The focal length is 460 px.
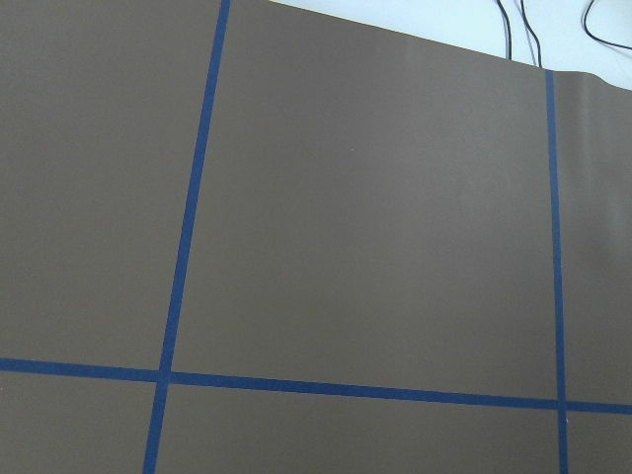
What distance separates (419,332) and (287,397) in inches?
5.68

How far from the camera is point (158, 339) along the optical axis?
0.404 m

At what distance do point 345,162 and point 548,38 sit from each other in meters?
0.483

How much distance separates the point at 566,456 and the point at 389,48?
0.473 m

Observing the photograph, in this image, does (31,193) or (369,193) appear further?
(369,193)

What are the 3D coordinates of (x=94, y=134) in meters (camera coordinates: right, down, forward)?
(-0.207, -0.097, 0.427)

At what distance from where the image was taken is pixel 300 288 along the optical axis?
441 millimetres

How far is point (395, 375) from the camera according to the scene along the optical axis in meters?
0.444

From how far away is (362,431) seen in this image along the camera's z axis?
427mm

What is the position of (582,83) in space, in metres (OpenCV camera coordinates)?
(0.332, -0.194, 0.569)

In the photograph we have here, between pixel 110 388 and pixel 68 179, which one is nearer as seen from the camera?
pixel 110 388

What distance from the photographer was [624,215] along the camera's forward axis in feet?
1.781

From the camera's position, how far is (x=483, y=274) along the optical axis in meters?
0.487

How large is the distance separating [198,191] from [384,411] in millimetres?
274

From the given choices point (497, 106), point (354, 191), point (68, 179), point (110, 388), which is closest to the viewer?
point (110, 388)

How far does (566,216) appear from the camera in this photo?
525mm

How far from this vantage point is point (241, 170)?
452mm

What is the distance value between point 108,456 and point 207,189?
0.808 ft

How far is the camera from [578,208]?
1.739ft

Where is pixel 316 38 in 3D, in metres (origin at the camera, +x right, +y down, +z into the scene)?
(0.000, -0.219, 0.500)

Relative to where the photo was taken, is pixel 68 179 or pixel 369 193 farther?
pixel 369 193

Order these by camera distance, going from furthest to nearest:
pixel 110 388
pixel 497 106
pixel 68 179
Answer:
pixel 497 106 → pixel 68 179 → pixel 110 388

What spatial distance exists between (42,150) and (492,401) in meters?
0.492
